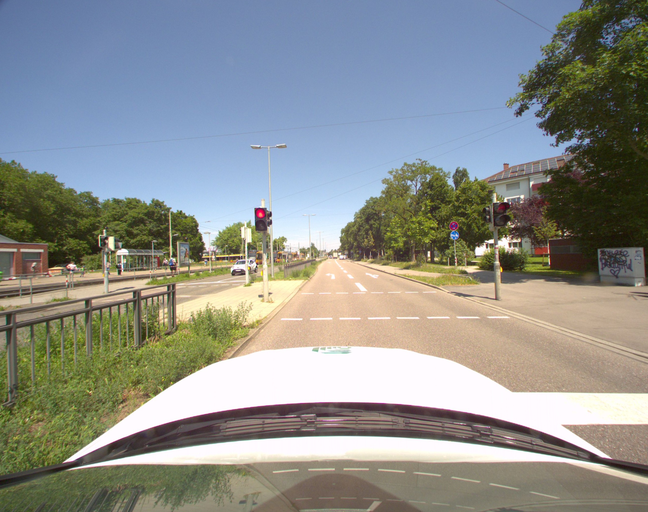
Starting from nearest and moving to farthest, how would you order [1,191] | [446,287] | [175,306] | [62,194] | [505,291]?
[175,306], [505,291], [446,287], [1,191], [62,194]

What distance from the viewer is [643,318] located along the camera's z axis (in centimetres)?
503

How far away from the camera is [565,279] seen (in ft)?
35.7

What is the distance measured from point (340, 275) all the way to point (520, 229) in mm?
27283

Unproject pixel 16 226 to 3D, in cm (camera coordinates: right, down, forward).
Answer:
(-5372, -480, 4180)

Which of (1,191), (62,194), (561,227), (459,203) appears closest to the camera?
(561,227)

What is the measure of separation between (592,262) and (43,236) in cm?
8257

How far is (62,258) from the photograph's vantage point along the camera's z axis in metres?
58.6

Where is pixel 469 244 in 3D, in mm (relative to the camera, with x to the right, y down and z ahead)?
(16448, -1189, 28308)

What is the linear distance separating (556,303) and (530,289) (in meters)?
2.59

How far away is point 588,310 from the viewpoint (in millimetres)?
5871

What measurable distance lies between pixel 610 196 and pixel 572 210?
58.8 inches

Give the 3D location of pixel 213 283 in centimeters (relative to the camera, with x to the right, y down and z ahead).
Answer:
(-762, 191, 1606)

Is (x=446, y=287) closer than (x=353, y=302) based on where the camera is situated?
No

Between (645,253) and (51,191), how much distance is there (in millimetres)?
93286

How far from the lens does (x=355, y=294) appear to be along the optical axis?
30.6ft

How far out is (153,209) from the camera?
173 ft

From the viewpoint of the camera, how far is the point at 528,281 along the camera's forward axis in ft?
35.7

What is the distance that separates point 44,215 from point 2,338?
67.1 m

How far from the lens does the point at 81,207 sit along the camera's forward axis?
208ft

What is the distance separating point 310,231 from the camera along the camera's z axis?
42.1 metres

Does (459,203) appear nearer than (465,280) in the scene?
No

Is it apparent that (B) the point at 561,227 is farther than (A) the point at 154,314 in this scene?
Yes
